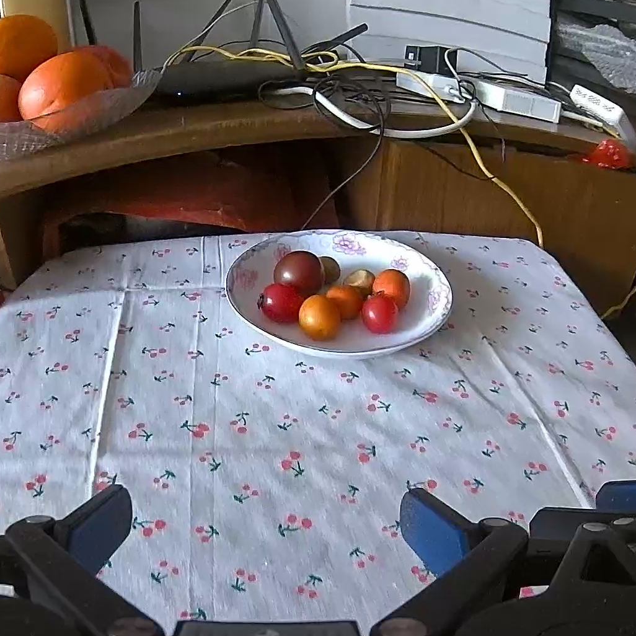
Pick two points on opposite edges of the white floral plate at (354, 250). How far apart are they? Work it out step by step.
Physical span ≈ 17.9 cm
Edges: (227, 294), (452, 294)
Span in the image = 452 - 227 = 225 px
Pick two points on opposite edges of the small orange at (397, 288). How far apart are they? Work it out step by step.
Physical span ≈ 3.1 cm
Edges: (376, 275), (409, 296)
Span in the image = sqrt((409 - 376)^2 + (296 - 275)^2) = 39 px
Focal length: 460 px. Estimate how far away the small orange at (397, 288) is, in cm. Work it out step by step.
Distance = focal length * physical span / span in the image = 460 * 3.1 / 39 = 36.6 cm
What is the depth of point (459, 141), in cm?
40.3
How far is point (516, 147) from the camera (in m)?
0.420
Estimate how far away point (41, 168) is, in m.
0.331
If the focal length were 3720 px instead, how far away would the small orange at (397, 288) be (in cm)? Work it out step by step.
Distance = focal length * physical span / span in the image = 3720 * 3.1 / 39 = 295.7 cm
